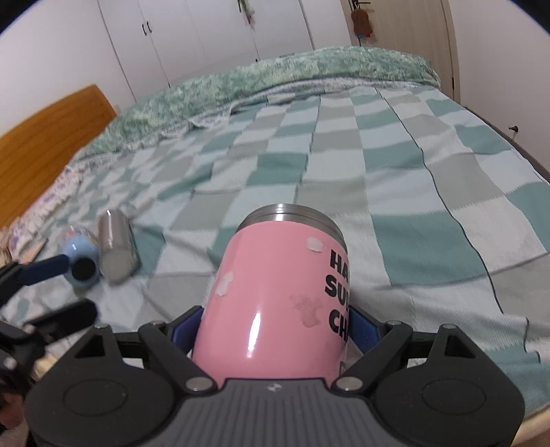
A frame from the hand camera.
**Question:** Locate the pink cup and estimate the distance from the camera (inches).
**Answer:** 275,292, 3.9in

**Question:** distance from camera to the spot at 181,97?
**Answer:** ~39.8in

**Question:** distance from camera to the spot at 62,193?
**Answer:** ~35.0in

